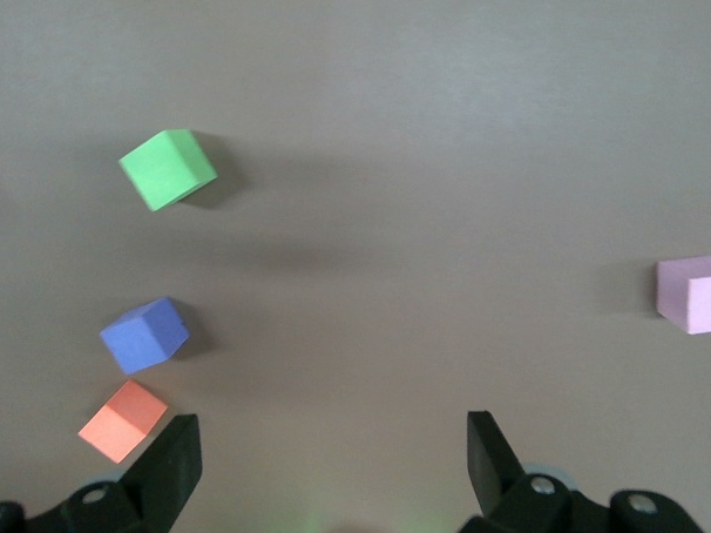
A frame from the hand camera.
The gap between the jaw tips and the light blue block is about 410 millimetres.
The gap from the gripper tips to the bright green foam cube is around 368 millimetres.
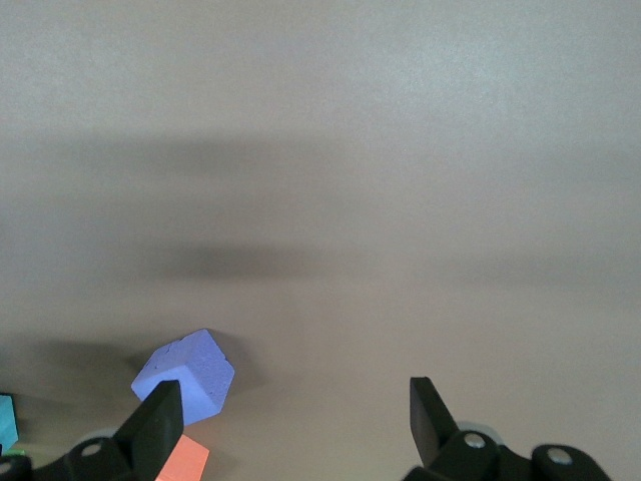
The gap between the jaw tips and the orange block seen at (185, 463) is about 327 millimetres.
The gap from the gripper tips to the light blue block seen at (194, 361) is around 215 millimetres.
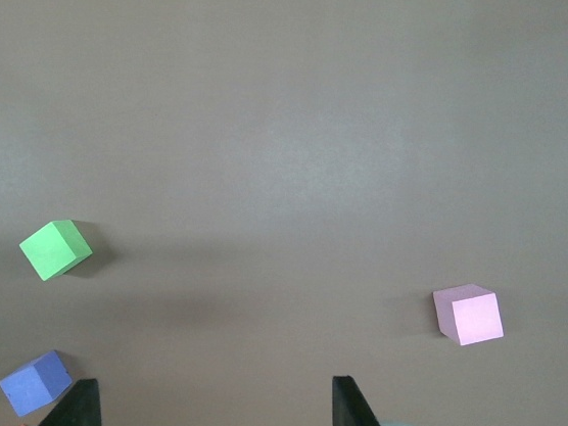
The gap between the jaw tips and the bright green foam cube is about 441 millimetres.
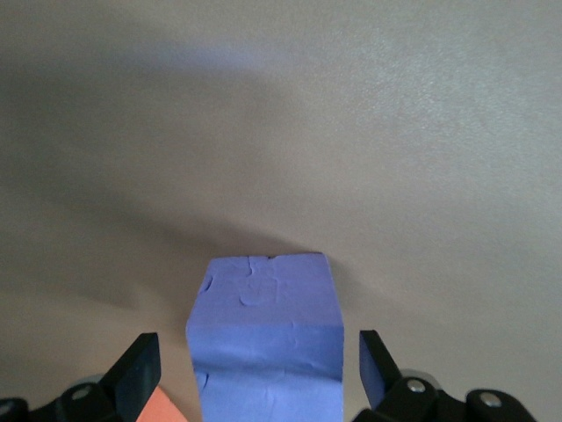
The gap between the jaw tips and the light blue block seen at (266, 324) is about 45 millimetres.
